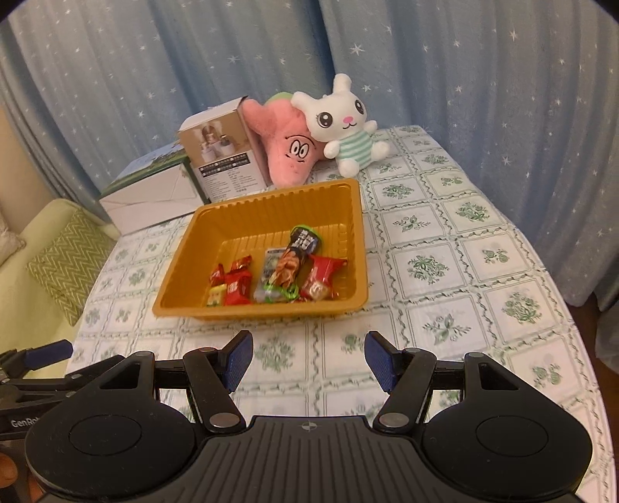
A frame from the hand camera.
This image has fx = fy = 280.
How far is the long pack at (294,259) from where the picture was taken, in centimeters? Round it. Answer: 36
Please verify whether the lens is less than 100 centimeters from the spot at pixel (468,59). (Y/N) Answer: Y.
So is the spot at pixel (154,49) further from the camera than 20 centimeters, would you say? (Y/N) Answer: Y.
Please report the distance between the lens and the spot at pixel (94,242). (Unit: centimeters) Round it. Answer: 104
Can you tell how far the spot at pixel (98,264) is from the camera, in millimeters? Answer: 1031
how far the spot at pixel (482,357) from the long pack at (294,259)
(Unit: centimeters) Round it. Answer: 29
